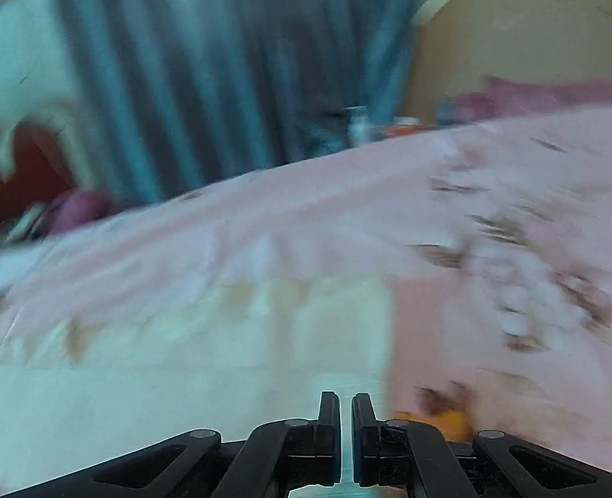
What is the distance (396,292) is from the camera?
29.9 cm

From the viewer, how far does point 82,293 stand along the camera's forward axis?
0.402 m

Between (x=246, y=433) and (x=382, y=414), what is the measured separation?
2.95 inches

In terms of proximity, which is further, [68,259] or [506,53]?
[506,53]

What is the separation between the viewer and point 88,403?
10.55 inches

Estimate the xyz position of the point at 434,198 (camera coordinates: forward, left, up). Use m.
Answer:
(0.389, -0.119, 0.049)

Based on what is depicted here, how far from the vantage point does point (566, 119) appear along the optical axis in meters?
0.474

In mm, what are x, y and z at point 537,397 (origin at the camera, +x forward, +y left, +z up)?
(199, -126, -79)

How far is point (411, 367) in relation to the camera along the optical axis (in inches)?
9.54

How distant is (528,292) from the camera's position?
0.264 metres

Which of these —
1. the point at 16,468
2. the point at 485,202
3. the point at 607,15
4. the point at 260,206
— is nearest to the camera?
the point at 16,468

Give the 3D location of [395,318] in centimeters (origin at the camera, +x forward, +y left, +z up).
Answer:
(27.9, -5.9, -4.6)

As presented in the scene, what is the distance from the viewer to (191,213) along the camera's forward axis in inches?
18.63

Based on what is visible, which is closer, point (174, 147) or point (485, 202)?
point (485, 202)

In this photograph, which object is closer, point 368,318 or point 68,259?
point 368,318

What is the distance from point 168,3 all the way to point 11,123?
84.8 centimetres

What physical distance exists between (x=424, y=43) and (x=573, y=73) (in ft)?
2.120

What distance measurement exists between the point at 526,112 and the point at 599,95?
394mm

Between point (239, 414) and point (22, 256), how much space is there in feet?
1.675

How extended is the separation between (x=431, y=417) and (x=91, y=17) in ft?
5.457

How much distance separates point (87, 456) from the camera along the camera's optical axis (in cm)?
22.6

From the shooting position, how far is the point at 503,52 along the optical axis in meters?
1.389

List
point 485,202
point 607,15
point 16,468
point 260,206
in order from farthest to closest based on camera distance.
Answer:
point 607,15
point 260,206
point 485,202
point 16,468
